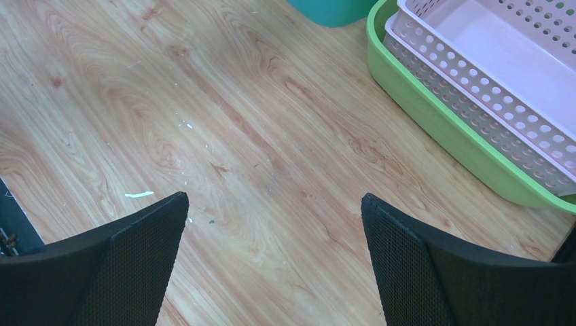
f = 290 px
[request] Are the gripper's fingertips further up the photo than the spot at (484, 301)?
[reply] Yes.
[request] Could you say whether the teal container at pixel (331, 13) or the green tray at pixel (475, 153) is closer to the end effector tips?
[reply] The green tray is the closer one.
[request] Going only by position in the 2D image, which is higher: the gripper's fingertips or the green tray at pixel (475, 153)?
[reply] In the 2D image, the green tray at pixel (475, 153) appears higher than the gripper's fingertips.
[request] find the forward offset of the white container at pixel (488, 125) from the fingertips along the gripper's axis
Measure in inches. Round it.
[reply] About 6 in along the axis.
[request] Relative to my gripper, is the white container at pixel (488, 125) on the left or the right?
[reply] Right, I think.
